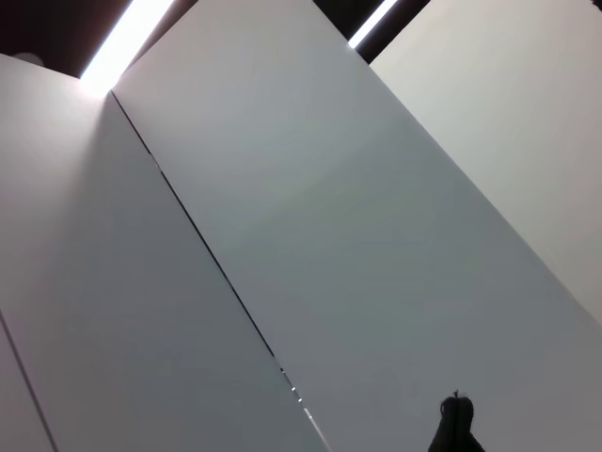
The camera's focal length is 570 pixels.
What's the straight distance from point (355, 301) over to point (596, 56) (cm)? Answer in JSON.
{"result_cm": 199.9}

What is the depth separation between point (355, 301) and point (377, 24), the farther of the two (cm)? Answer in JSON.
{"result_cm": 249.2}

Which is nearer to the camera, would you say: point (29, 170) or point (239, 221)? Answer in JSON.
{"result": "point (29, 170)"}

